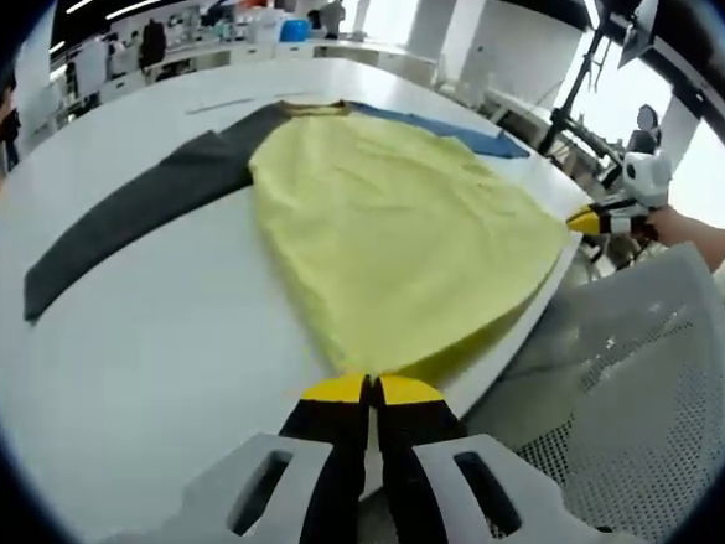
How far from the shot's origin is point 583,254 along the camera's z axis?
55.81 inches

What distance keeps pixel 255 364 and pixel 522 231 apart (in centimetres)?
29.2

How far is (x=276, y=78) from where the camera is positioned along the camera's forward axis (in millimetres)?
520

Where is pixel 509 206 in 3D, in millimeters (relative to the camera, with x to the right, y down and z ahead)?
(187, -82, 289)

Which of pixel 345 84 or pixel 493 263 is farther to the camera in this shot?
pixel 345 84

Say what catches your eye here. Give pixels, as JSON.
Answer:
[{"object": "white table", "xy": [149, 381]}, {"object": "dark grey sleeve", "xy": [138, 213]}]

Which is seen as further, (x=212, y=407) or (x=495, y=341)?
(x=495, y=341)

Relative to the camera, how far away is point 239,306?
6.13 inches

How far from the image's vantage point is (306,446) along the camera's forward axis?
0.060 m

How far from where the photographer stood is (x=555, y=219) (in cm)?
30.6

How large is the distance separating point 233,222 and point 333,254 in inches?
3.63

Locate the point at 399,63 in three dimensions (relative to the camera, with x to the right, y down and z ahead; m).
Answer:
(0.429, -2.497, 2.412)

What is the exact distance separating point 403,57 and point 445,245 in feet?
11.009

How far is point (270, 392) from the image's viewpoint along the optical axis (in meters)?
0.129

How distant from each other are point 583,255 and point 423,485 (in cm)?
209.8

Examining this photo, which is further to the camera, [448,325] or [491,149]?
[491,149]

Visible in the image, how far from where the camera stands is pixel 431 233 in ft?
0.725

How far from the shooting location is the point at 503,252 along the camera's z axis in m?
0.229
